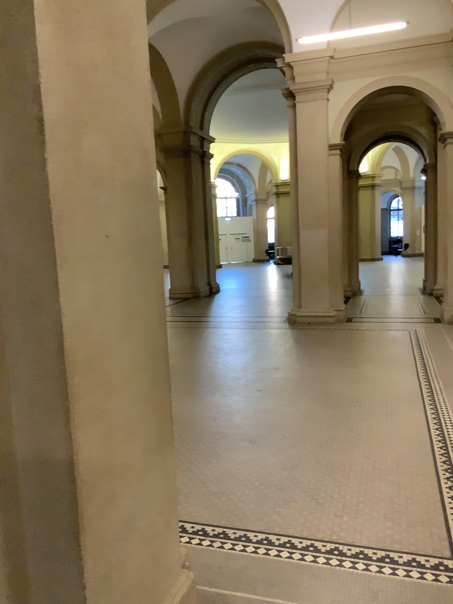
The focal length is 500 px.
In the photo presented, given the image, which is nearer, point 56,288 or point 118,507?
point 56,288

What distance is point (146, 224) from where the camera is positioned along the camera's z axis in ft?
5.70

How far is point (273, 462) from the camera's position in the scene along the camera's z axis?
3.58 m

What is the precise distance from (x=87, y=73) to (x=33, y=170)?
0.37m

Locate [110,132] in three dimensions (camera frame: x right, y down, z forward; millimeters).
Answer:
(-364, -519, 1593)

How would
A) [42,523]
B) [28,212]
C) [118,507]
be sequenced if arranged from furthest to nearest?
1. [118,507]
2. [42,523]
3. [28,212]

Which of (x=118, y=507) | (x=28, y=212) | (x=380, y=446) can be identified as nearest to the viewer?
(x=28, y=212)

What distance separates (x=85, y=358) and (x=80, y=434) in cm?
21

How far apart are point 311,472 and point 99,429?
2260 millimetres

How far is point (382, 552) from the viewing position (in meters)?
2.52

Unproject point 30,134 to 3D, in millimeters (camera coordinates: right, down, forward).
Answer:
(-511, -422, 1314)

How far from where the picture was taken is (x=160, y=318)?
193cm

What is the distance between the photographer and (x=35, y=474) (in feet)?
4.69

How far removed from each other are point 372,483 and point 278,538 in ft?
2.74

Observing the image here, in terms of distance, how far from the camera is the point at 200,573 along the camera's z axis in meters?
2.44

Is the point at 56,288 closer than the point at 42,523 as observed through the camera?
Yes

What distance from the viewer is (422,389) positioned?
489 cm

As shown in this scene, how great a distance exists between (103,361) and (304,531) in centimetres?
180

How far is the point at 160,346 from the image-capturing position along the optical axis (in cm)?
195

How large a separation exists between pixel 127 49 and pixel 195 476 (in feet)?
8.84

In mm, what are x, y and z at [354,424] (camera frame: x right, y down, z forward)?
(1070, 1078, 4180)

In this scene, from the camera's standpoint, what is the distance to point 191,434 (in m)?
4.16
